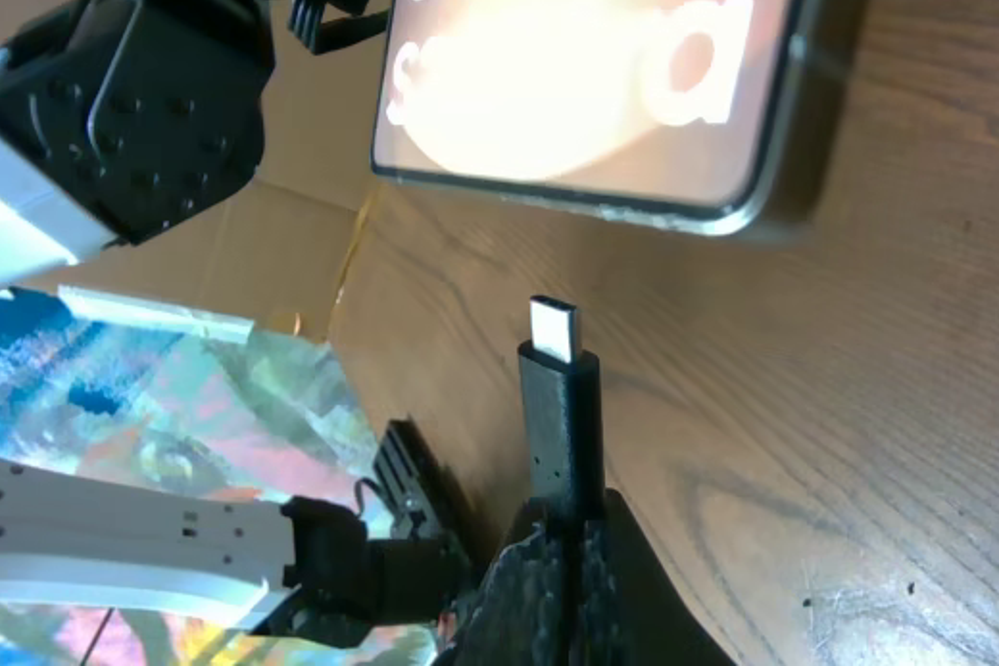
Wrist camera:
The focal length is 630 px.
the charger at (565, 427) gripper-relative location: 0.002 m right; 0.022 m up; 0.001 m back.
